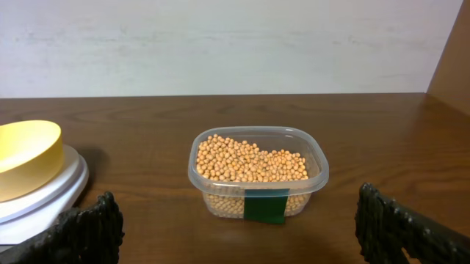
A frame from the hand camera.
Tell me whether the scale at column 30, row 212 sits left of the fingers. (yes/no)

yes

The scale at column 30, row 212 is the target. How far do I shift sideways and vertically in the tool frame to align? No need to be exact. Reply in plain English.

The in-plane displacement from the gripper axis to the scale at column 30, row 212 amounts to 230 millimetres to the left and 124 millimetres down.

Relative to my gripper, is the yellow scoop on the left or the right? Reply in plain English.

With the gripper as reference, the yellow scoop sits to the left.

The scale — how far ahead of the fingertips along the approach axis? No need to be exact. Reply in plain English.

The axial distance from the jaws to the scale is 131 millimetres.

